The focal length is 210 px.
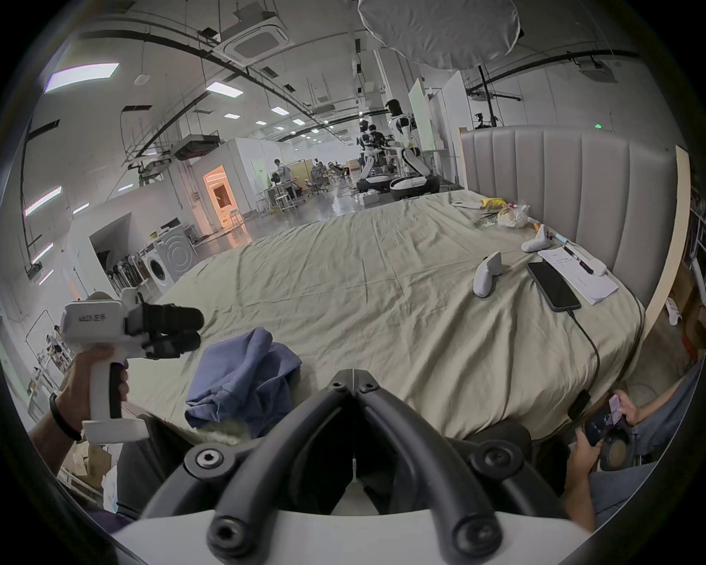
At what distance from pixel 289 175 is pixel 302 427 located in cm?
687.1

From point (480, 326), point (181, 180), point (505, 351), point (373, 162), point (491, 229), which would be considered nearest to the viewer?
point (505, 351)

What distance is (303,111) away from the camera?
5695 mm

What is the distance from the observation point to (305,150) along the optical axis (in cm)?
633.1

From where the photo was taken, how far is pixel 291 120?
19.086ft

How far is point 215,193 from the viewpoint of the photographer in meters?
6.205

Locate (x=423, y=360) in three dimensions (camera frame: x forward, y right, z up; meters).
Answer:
(0.293, 0.107, -0.119)

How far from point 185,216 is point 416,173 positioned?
774.6 centimetres

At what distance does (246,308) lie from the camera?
21.53 inches

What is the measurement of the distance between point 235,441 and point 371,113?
810.9cm

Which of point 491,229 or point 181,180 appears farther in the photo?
point 181,180

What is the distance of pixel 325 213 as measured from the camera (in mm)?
3821

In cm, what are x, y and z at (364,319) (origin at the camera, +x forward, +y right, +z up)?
(40.7, 2.2, -7.3)

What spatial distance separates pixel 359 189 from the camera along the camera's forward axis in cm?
393.5

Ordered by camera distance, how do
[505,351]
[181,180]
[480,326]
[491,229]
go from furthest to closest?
[181,180], [491,229], [480,326], [505,351]

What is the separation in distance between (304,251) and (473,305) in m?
0.643

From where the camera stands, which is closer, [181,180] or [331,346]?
[331,346]

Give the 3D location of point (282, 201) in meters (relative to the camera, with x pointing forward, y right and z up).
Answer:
(5.293, -1.945, 2.237)

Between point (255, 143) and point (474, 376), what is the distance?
345.95 inches

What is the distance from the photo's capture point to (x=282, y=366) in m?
0.300

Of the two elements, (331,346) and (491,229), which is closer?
(331,346)

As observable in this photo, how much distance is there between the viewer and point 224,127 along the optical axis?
17.276 ft

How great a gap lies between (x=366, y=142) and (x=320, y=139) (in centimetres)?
392.9
